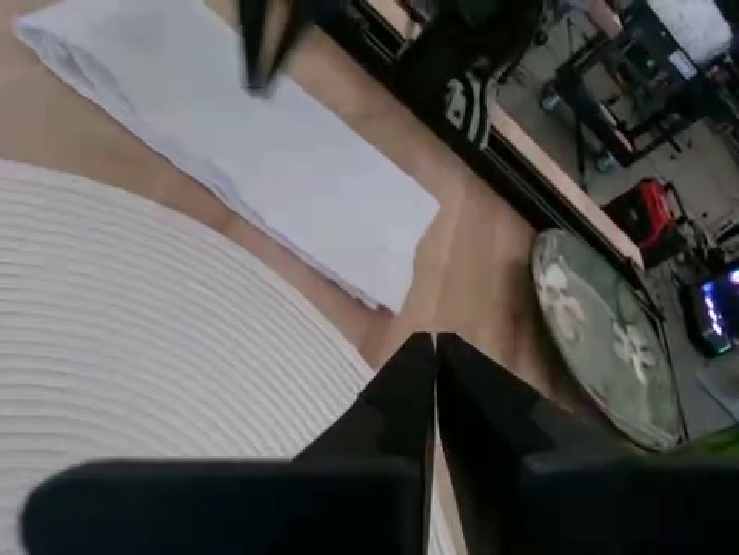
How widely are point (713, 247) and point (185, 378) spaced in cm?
432.9

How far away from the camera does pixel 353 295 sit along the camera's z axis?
296 mm

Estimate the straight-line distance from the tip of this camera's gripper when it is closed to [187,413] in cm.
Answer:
13.4

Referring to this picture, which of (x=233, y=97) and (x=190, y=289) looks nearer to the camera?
(x=190, y=289)

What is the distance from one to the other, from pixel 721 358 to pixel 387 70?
3.42m

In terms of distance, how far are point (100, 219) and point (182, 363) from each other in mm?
74

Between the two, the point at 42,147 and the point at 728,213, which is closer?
the point at 42,147

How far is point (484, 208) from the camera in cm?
46.0

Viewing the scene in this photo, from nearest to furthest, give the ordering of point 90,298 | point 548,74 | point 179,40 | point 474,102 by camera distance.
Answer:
point 90,298 < point 179,40 < point 474,102 < point 548,74

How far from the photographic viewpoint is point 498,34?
41.4cm

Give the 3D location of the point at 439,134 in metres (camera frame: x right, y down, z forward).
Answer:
(0.066, -0.135, 0.471)

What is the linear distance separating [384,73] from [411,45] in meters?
0.03

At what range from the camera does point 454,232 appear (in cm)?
40.5

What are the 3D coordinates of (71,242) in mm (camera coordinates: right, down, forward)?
(-124, -14, 210)

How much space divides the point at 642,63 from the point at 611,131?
0.47m

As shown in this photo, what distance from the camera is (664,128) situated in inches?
134.36

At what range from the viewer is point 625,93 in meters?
3.49

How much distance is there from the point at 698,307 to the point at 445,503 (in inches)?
140.20

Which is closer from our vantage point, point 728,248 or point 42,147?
point 42,147

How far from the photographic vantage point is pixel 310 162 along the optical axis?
0.33m

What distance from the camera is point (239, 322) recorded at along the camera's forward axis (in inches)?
9.44

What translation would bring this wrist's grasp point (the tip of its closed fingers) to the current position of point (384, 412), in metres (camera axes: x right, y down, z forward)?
(-0.011, 0.000, -0.040)

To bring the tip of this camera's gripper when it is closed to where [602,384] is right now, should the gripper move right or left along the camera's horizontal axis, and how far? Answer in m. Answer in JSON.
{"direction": "right", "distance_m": 0.184}

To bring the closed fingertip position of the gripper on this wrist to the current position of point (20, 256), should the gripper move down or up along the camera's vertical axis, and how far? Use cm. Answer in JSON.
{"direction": "up", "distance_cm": 2.6}

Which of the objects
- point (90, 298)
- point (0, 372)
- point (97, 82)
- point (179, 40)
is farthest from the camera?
point (179, 40)

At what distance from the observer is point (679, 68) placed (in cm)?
292.6

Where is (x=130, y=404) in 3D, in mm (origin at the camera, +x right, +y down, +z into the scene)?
(-91, 49, 192)
